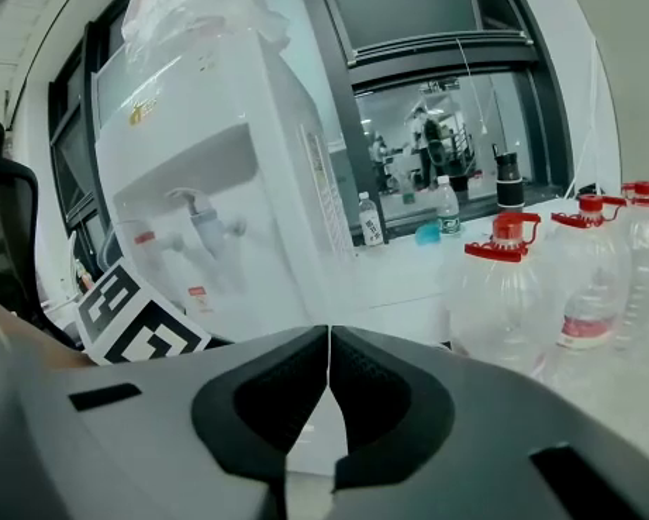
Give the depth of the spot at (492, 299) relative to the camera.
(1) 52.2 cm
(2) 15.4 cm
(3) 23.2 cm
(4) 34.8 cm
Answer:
4
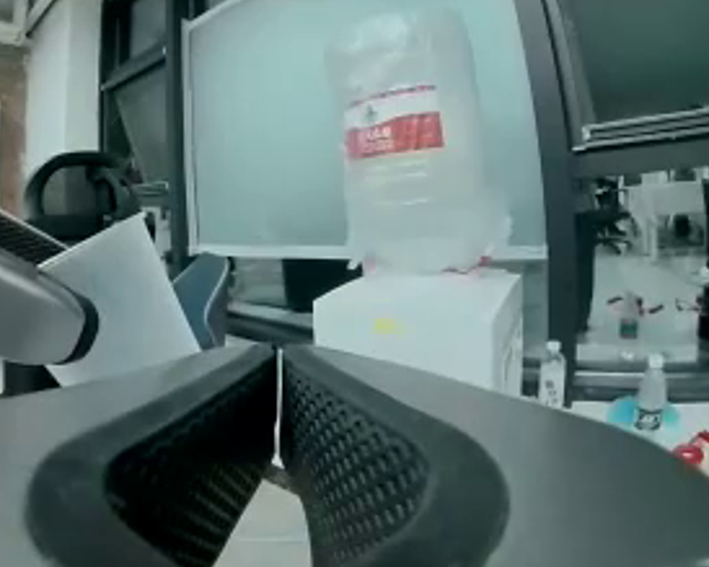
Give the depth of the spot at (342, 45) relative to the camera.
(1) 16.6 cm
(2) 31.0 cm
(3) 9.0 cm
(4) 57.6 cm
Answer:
4
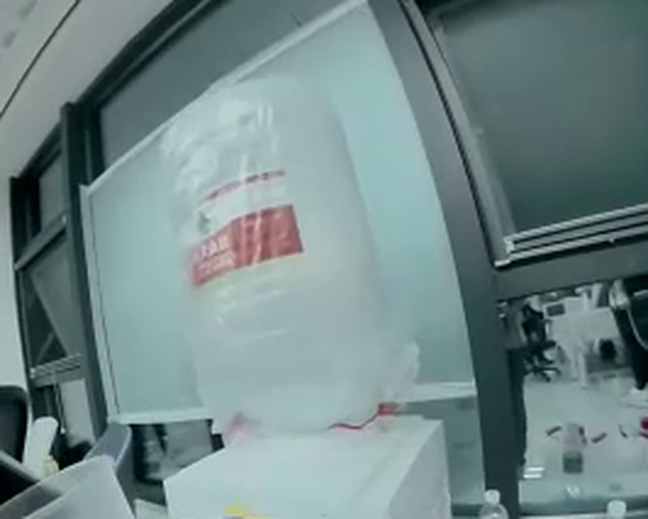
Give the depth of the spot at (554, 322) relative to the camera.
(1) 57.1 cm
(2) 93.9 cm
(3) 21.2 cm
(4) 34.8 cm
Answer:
2
